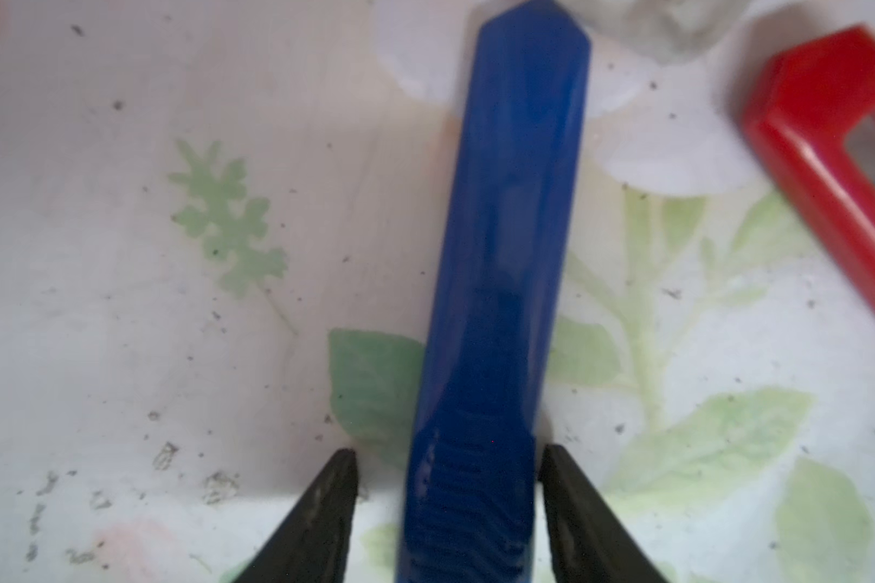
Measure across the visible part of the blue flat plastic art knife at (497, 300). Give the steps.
Real size ≈ 2.7 cm
Edge pixels: (435, 293), (555, 307)
Size in the image = √((555 − 435)² + (307 − 293)²) = 121 px
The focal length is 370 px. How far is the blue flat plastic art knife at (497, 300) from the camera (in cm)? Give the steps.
Distance from the camera = focal length × real size ÷ size in the image = 370 × 2.7 ÷ 121 = 8.3 cm
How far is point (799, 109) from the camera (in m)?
0.068
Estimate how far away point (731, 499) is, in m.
0.097
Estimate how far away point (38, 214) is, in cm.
8.5
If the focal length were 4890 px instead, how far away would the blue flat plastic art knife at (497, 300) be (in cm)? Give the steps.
Distance from the camera = focal length × real size ÷ size in the image = 4890 × 2.7 ÷ 121 = 109.1 cm
